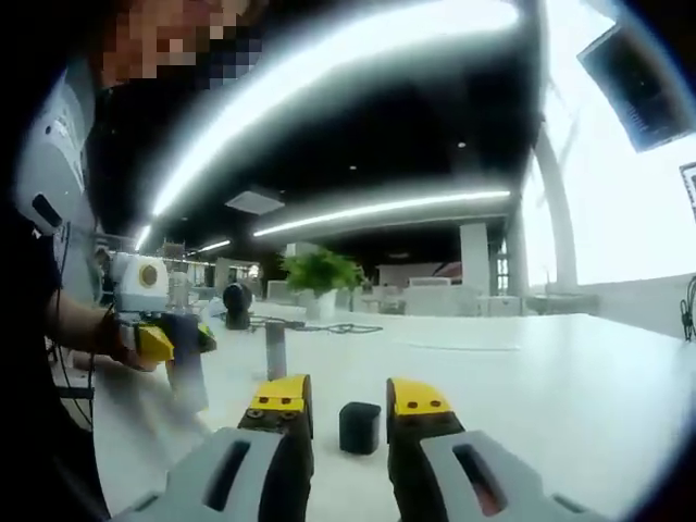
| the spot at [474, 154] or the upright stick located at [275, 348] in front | The upright stick located at [275, 348] |
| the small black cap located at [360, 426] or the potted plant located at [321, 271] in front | The small black cap |
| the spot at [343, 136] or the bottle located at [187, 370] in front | The bottle located at [187, 370] |
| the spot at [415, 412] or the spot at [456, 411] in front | The spot at [415, 412] |
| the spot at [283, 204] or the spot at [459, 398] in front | The spot at [459, 398] |
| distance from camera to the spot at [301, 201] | 409.6 centimetres |
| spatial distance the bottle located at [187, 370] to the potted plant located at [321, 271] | 82.4 centimetres |
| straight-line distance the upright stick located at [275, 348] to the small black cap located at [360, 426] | 18.1 centimetres |
